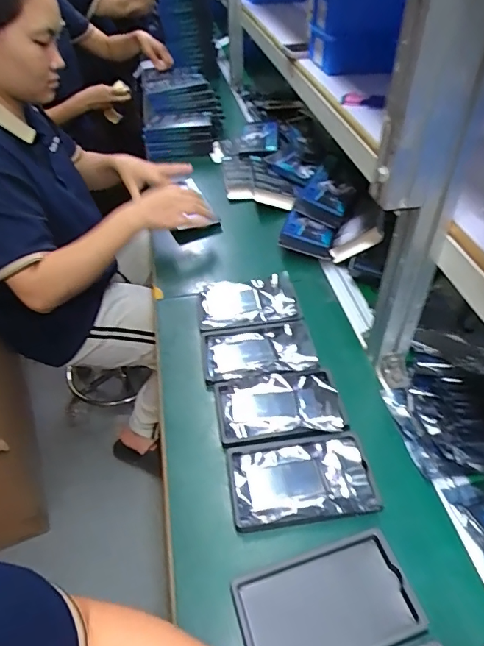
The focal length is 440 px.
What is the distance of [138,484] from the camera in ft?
3.941

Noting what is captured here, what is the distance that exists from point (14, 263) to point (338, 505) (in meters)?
0.617

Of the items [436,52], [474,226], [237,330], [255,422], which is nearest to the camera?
[436,52]

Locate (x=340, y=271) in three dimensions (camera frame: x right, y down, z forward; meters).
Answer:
(0.171, -0.088, 0.764)

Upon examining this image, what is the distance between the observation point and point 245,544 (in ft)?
1.538

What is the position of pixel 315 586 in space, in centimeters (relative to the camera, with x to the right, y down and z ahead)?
(7.1, 25.2, 42.4)

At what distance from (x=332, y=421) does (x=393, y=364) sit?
12.5cm

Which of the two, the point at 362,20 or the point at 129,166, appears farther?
the point at 129,166

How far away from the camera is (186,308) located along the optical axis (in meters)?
0.730

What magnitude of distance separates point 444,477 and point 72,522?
3.272 ft

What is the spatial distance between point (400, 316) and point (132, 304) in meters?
0.654

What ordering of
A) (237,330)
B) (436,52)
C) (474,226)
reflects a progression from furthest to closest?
(237,330), (474,226), (436,52)

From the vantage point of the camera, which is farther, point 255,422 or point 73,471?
point 73,471

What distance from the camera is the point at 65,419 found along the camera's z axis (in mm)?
1334

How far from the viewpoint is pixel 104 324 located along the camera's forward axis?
1.007 metres

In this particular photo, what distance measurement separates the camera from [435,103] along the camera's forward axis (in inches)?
14.76

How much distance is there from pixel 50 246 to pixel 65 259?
36 mm

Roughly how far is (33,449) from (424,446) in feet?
3.209

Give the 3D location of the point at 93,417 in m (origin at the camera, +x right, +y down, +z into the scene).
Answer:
(-0.452, 0.288, 1.351)

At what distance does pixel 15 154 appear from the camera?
76.0cm

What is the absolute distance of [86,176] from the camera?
1049 millimetres

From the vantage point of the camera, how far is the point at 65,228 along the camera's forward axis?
2.563ft

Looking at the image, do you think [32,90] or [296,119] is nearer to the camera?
[32,90]
